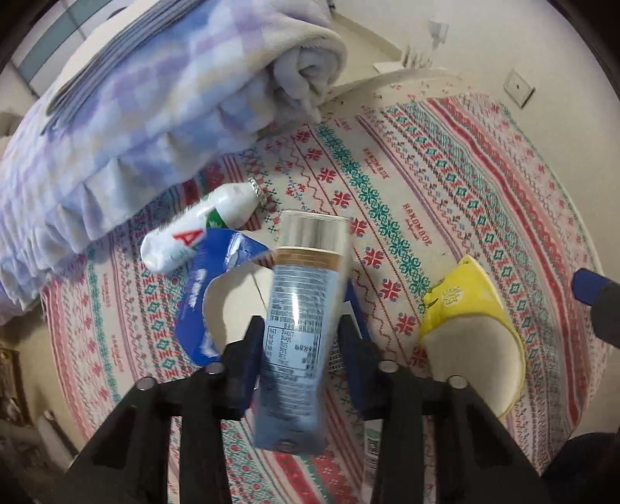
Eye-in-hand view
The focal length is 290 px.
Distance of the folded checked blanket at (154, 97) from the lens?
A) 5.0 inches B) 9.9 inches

A

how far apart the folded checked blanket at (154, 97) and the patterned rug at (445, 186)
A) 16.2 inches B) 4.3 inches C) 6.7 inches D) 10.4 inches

D

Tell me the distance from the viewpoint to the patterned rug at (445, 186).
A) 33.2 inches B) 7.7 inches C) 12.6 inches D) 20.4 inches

B

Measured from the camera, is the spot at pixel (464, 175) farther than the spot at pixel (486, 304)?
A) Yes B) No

A

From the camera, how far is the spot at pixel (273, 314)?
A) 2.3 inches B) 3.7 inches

B

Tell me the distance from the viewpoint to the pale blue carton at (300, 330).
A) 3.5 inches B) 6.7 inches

A

